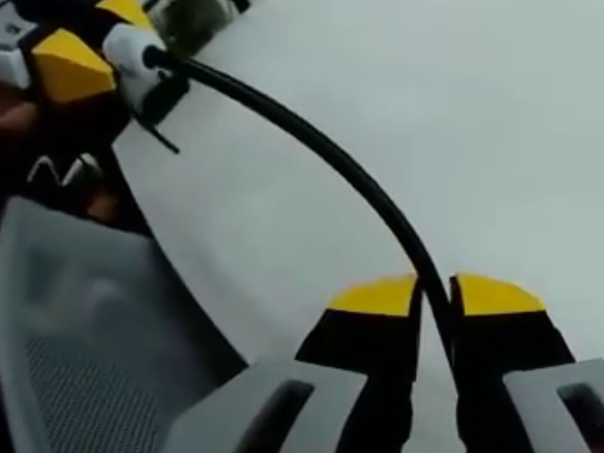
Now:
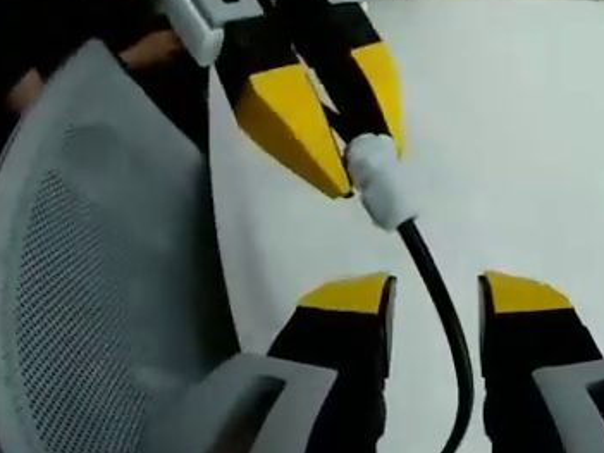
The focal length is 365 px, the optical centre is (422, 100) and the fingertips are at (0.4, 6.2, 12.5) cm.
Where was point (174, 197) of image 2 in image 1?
[141, 285]
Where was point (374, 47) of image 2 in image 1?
out of view
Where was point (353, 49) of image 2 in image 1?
[98, 3]
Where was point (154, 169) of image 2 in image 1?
[109, 267]
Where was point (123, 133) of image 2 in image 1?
[70, 255]
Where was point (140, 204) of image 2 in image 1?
[120, 315]
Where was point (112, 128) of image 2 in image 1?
[59, 256]
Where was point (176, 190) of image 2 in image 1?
[139, 277]
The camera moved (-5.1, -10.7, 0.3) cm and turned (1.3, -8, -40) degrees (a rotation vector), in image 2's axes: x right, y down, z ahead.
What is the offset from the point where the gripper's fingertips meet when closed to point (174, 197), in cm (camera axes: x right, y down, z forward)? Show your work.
In image 1: (141, 285)
Lens distortion: too large to triangulate
Depth ≈ 25.5 cm
Right of the camera ≈ -21.4 cm
Down from the camera ≈ 8.4 cm
From the fingertips = (right, down, depth) - fingertips = (-21.4, 8.4, 25.5) - (0.4, 6.2, 12.5) = (-21.8, 2.2, 13.0) cm
Between the fingers? no
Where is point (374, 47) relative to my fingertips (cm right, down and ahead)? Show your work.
In image 1: out of view, so can't triangulate
Depth ≈ 14.4 cm
Right of the camera = (x - centre x) × depth / focal length = (374 - 422) × 14.4 / 365 = -1.9 cm
Down from the camera = (y - centre y) × depth / focal length = (47 - 100) × 14.4 / 365 = -2.1 cm
From the fingertips = (right, down, depth) - fingertips = (-1.9, -2.1, 14.4) - (0.4, 6.2, 12.5) = (-2.3, -8.3, 1.9) cm
Between the fingers? no
